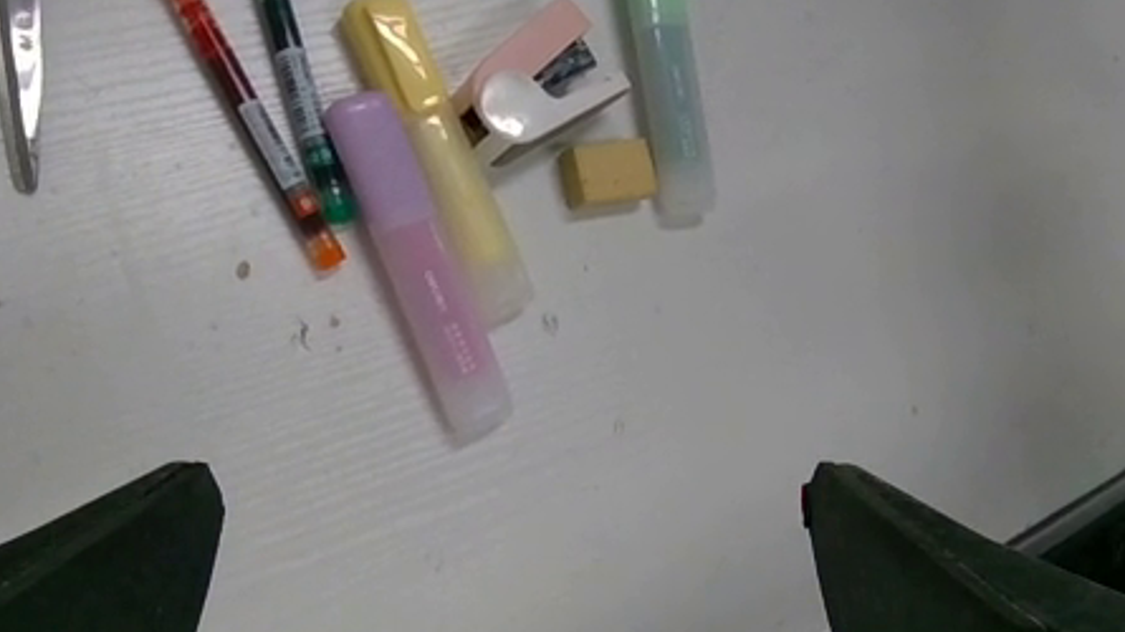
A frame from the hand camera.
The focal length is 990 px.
Operator: If a robot sorting these two by position mixed up its rule and ordered them left-to-right instead of right-to-left, which comes first, the white-pink stapler or the green pen seen at (279, 21)?
A) the white-pink stapler
B) the green pen
Robot: B)
Operator: From the camera's perspective, is 'to the left of the yellowish block seen at (613, 173)' a wrong description of where the red pen seen at (216, 59) is?
A) no
B) yes
Robot: A)
Operator: Shifting the white-pink stapler which way, right or left in the camera view, would widen the horizontal gap between it and the red pen seen at (216, 59)?
A) left
B) right
Robot: B)
Operator: If a cursor moved straight across the picture from left to right, would it pass the yellowish block seen at (613, 173) before the green pen seen at (279, 21)?
A) no
B) yes
Robot: A)
